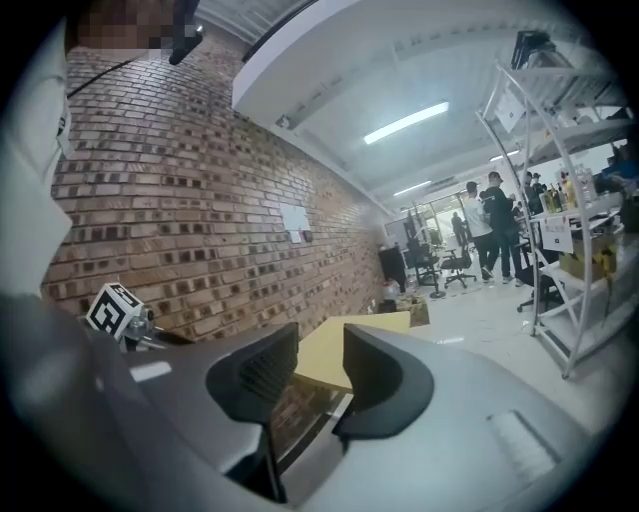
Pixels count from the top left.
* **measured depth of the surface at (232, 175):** 77.0cm
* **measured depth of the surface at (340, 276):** 147.7cm
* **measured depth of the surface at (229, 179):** 75.1cm
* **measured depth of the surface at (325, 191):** 173.4cm
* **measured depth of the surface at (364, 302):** 179.5cm
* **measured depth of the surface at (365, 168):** 309.2cm
